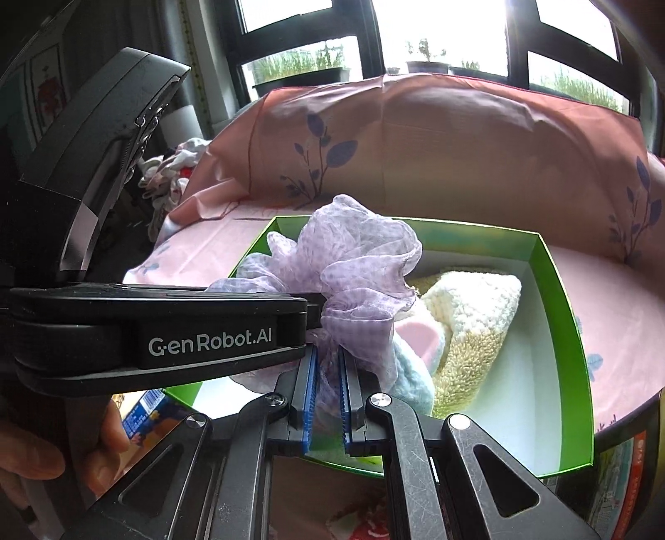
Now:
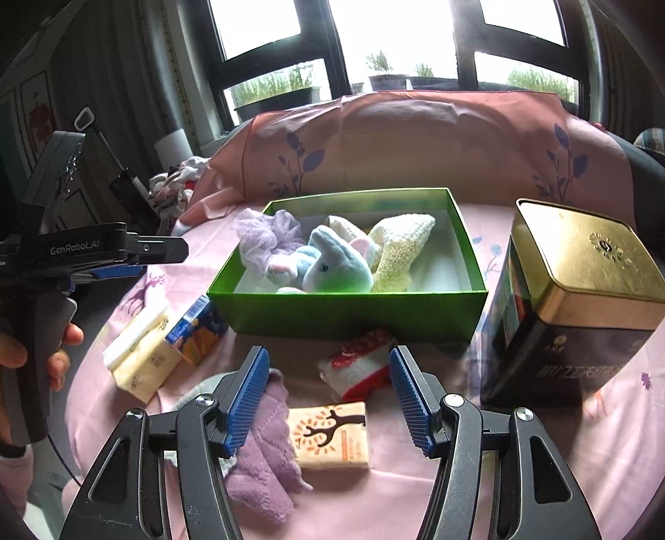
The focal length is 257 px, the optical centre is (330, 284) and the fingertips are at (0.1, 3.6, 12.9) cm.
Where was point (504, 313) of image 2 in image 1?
[604, 483]
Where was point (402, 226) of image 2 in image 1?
[482, 300]
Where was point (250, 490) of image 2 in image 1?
out of view
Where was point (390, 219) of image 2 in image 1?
[459, 276]
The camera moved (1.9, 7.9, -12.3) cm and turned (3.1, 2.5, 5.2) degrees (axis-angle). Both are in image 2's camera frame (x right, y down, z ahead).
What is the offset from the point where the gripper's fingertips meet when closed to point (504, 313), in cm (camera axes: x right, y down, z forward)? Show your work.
In image 1: (604, 483)
Lens distortion: too large to triangulate
Depth by eye ≈ 15.6 cm
Right of the camera ≈ 12.8 cm
Down from the camera ≈ 2.1 cm
Offset = (right, down, depth) - fingertips = (12.8, 2.1, 15.6) - (0.1, 3.6, 12.9) = (12.7, -1.5, 2.7) cm
Is that point where the fingertips would close? no
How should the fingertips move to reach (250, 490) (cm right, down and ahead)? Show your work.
In image 1: out of view, so can't triangulate
Depth by eye ≈ 13.1 cm
Right of the camera ≈ -5.6 cm
Down from the camera ≈ 14.5 cm
Offset = (right, down, depth) - fingertips = (-5.6, 14.5, 13.1) - (0.1, 3.6, 12.9) = (-5.7, 10.9, 0.2) cm
Is that point where the fingertips would close? no
